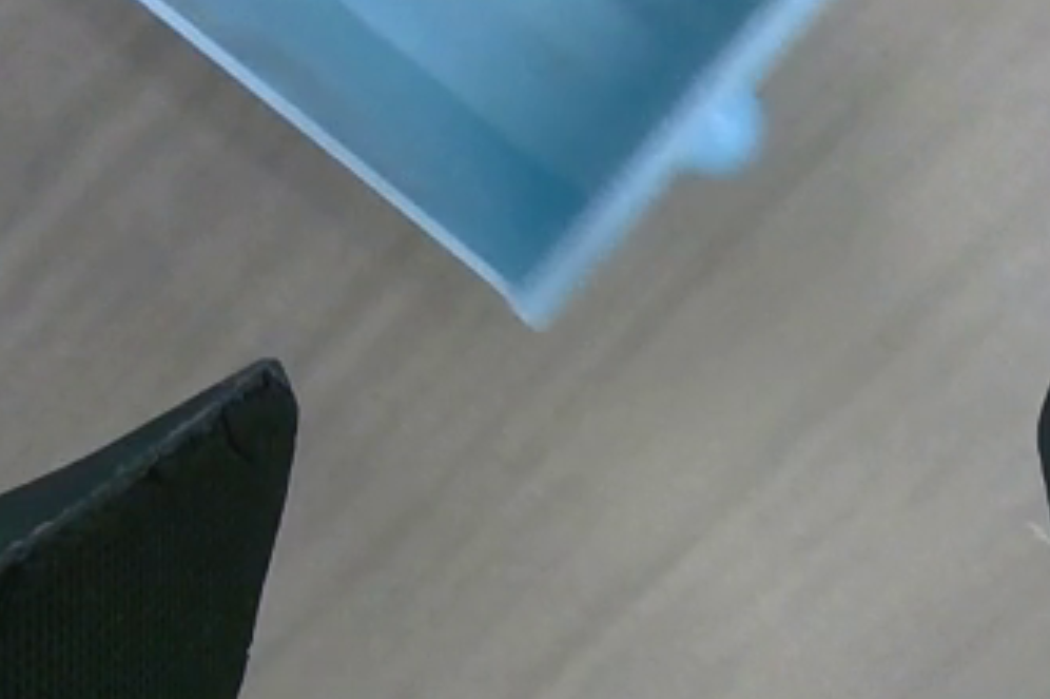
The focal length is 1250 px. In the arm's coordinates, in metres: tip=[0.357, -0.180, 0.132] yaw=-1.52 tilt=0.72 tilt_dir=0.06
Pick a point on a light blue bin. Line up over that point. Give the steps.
Light blue bin: at (526, 26)
Where the gripper would land: (690, 238)
Gap right in the image ~ -0.033 m
Gap up in the image ~ 0.044 m
Image right, in the arm's axes = (cos(yaw), sin(yaw)) = (cos(-1.52), sin(-1.52)) = (0.051, -0.999)
Image up, in the arm's axes = (-sin(yaw), cos(yaw)) = (0.999, 0.051)
Move = gap right * image right + gap up * image up = -0.033 * (0.051, -0.999) + 0.044 * (0.999, 0.051) = (0.042, 0.035) m
New position = tip + move = (0.357, -0.180) + (0.042, 0.035) = (0.399, -0.145) m
Length of the move = sqrt(0.042**2 + 0.035**2) = 0.055 m
Lined up to begin with (within 0.02 m)? 0.055 >= 0.02, so no
